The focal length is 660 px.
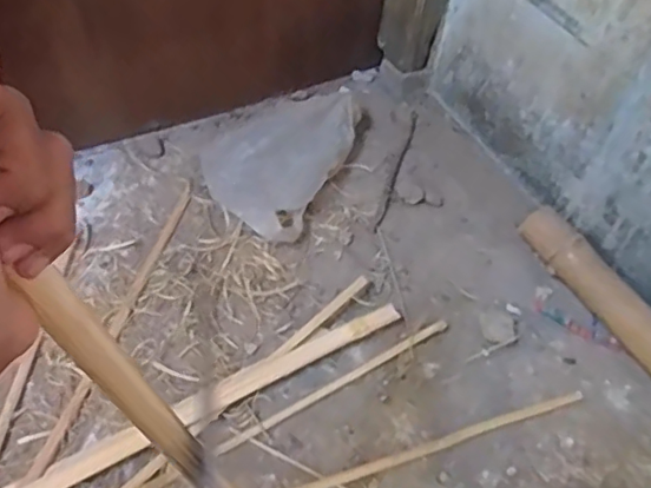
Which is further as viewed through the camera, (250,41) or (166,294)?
(250,41)

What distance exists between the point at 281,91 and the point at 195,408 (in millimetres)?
671

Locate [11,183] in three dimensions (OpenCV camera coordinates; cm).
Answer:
(-9.8, -1.9, 19.9)

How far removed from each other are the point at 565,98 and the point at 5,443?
35.79 inches

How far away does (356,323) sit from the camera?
36.83 inches

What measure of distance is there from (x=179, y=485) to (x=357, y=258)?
426mm

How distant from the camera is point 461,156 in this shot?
1208mm

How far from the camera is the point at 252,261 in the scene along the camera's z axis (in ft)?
3.321

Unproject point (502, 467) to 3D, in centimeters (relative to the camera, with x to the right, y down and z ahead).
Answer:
(21.9, 27.8, 85.4)

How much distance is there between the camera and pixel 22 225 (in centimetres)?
21.1

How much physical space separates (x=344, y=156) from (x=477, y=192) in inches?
9.49

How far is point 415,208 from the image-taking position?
112.3 cm

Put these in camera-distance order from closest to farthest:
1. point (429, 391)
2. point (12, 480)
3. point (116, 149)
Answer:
point (12, 480), point (429, 391), point (116, 149)

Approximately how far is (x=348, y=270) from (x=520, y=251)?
0.932 ft

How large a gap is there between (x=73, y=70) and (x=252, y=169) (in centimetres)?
31.8

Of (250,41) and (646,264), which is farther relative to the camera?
(250,41)

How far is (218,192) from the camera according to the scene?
1036 mm

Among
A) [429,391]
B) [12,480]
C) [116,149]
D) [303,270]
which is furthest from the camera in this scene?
[116,149]

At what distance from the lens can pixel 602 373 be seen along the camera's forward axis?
96.0 cm

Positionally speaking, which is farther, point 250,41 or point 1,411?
point 250,41

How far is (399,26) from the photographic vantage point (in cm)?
122.2

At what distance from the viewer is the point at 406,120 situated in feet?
4.099

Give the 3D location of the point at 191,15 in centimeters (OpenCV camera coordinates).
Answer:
(-22.1, -37.4, 106.0)
